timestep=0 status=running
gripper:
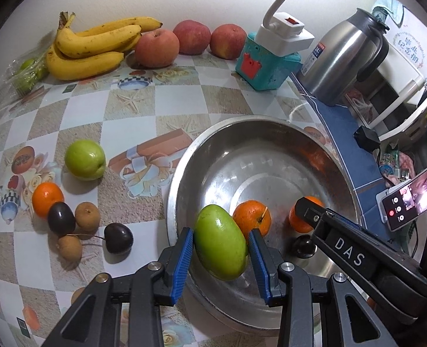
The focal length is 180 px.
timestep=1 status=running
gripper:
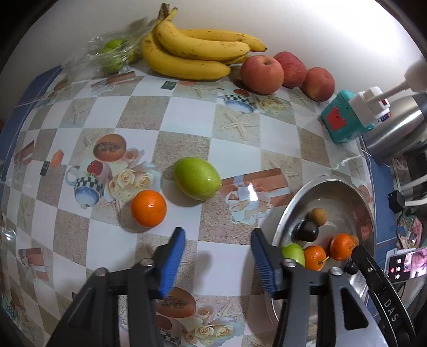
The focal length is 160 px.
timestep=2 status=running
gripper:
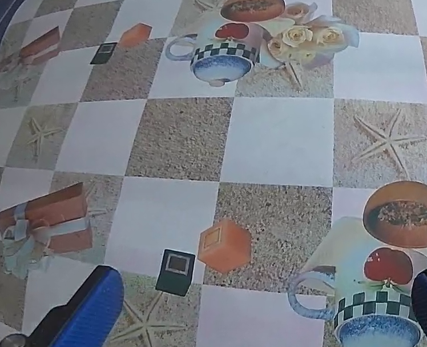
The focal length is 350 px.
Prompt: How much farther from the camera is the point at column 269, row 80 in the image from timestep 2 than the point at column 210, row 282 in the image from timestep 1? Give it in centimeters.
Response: 7.5 centimeters

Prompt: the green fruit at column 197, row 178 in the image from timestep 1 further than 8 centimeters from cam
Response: yes

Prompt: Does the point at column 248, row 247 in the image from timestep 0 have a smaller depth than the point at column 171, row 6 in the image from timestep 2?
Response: yes

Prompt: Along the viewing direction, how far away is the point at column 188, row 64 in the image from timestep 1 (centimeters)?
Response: about 19.7 centimeters

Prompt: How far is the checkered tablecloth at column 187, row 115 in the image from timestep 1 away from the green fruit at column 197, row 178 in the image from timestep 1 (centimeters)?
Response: about 10.5 centimeters

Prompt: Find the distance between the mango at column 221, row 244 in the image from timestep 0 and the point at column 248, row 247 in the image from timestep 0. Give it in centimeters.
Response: about 2.2 centimeters

